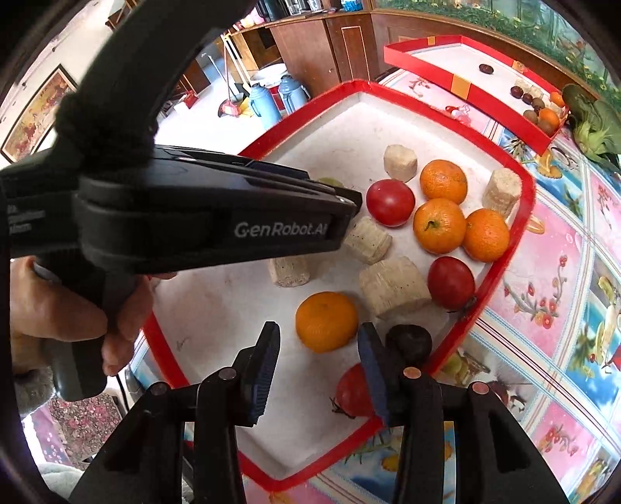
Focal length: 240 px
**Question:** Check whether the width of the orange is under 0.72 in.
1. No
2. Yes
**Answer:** 1

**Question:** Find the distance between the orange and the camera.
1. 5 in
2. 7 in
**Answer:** 1

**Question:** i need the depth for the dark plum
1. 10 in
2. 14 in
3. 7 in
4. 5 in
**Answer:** 4

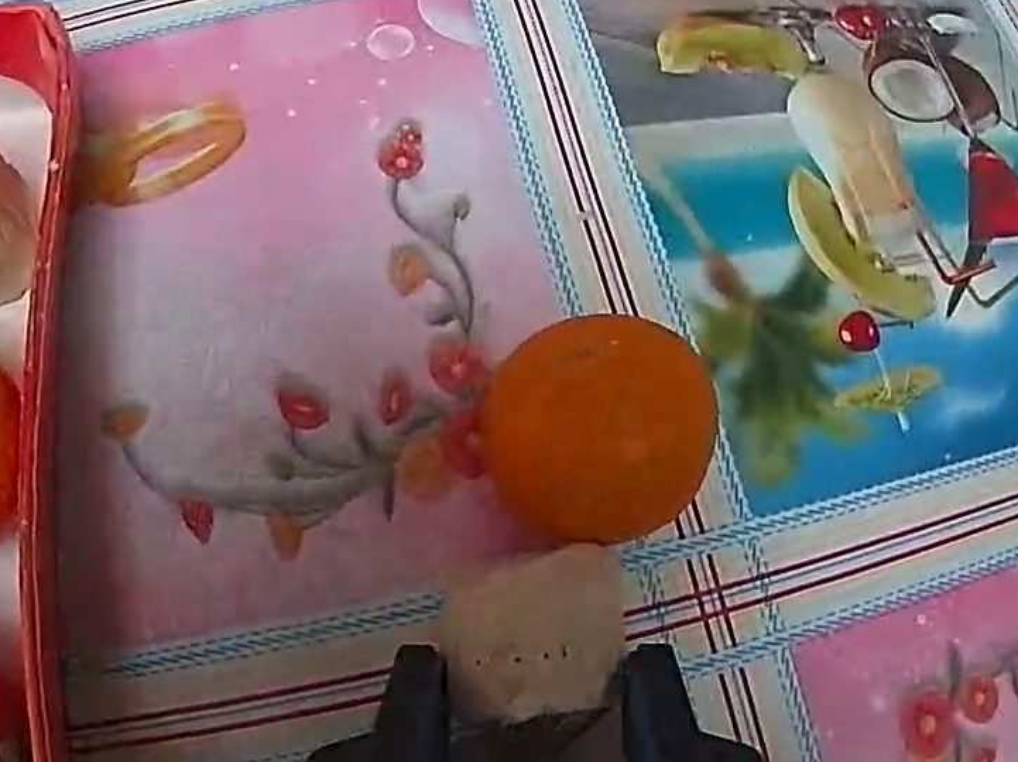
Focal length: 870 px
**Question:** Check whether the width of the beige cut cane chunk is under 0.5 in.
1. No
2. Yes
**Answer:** 1

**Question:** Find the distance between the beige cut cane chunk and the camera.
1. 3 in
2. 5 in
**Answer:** 2

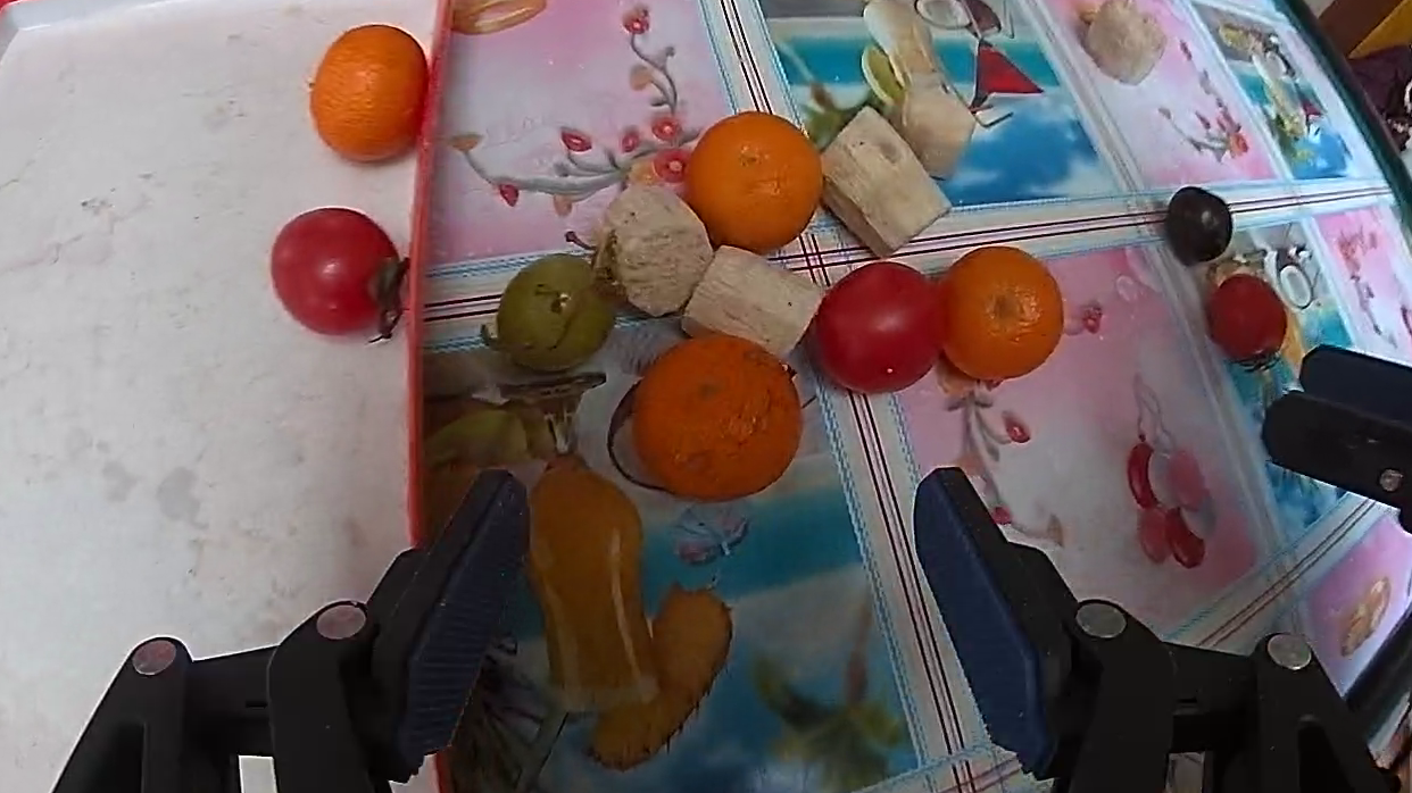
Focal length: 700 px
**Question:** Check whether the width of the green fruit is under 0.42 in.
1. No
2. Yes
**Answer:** 1

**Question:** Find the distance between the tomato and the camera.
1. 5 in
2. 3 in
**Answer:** 1

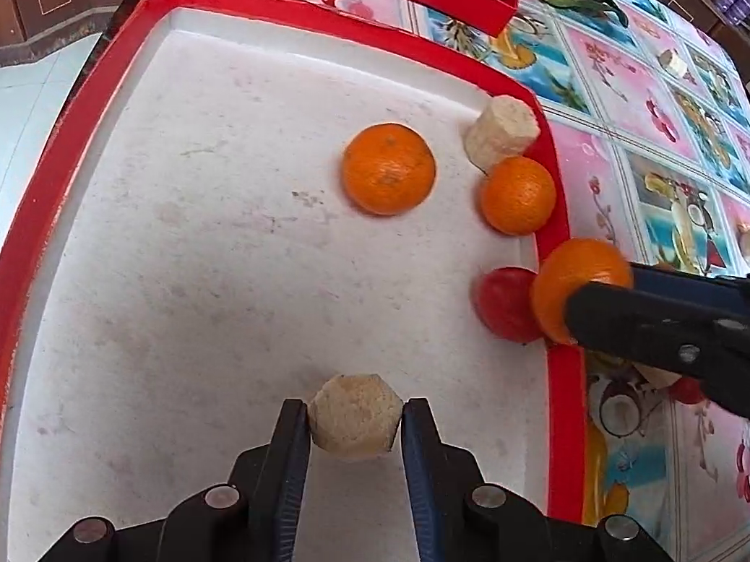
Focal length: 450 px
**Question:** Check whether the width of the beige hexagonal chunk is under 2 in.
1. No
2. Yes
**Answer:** 2

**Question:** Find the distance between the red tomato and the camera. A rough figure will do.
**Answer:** 6 in

